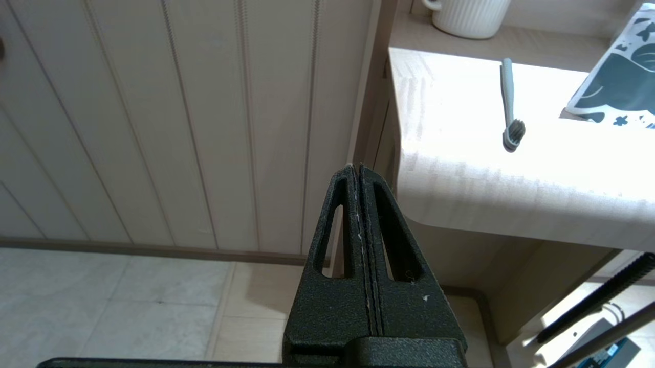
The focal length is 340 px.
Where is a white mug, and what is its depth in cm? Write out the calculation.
Location: (467, 18)
Endpoints: (432, 19), (502, 19)
Span in pixels = 502 - 432 = 70 px
True span ≈ 8.8 cm
Depth = focal length × true span / span in pixels = 340 × 8.8 / 70 = 42.7 cm
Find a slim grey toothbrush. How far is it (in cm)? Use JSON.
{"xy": [515, 125], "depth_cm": 26.3}
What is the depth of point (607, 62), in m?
0.284
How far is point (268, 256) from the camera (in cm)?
108.0
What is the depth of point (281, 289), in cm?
103.4
